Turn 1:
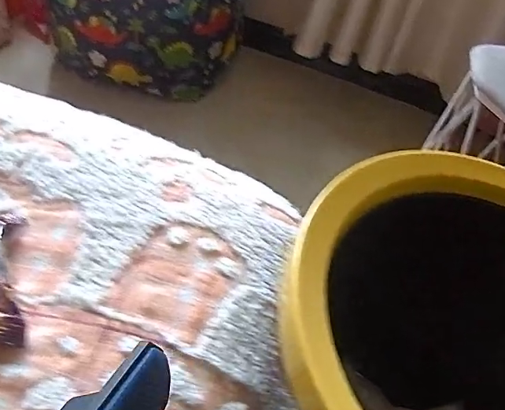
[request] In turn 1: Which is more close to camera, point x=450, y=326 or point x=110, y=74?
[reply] point x=450, y=326
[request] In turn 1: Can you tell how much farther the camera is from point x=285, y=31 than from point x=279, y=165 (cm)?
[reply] 24.5
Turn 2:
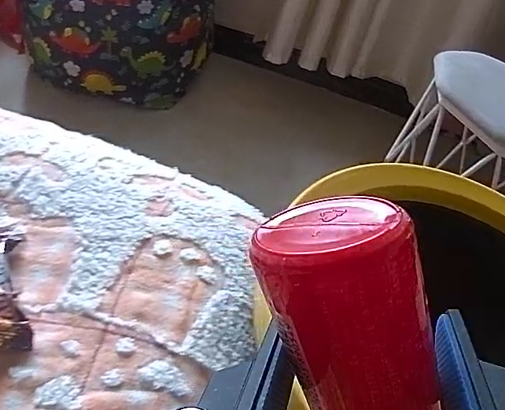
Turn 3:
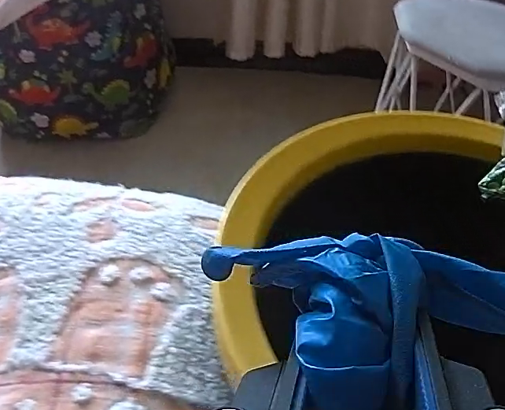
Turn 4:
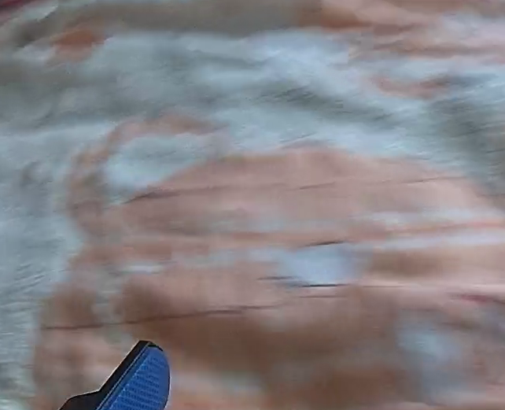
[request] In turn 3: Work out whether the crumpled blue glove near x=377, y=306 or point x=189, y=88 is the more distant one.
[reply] point x=189, y=88
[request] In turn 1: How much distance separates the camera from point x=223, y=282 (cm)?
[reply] 24.5
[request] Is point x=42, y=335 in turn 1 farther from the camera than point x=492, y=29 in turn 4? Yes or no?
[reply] no
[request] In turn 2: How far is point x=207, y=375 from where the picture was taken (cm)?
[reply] 23.8
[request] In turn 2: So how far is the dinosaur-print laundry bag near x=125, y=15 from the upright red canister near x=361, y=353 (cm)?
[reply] 107.5
